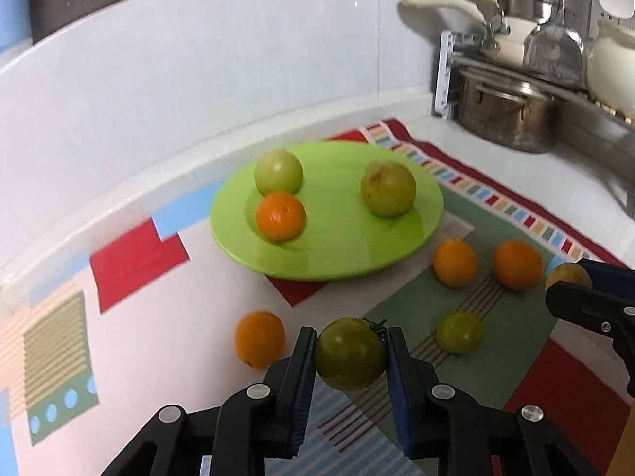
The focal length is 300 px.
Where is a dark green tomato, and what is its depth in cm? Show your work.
Location: (350, 360)
Edge pixels: (314, 354), (385, 354)
Apparent span = 385 - 314 = 71 px
Actual span: about 2.6 cm
Distance from the camera = focal length * actual span / apparent span = 300 * 2.6 / 71 = 11.0 cm
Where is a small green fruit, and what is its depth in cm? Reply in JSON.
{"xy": [459, 331], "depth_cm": 16.4}
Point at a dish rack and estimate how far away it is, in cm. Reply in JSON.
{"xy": [538, 75], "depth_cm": 30.7}
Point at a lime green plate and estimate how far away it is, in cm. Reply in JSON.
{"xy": [326, 240], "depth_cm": 24.7}
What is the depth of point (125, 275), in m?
0.225
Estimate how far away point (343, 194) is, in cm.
29.4
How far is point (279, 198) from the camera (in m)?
0.230
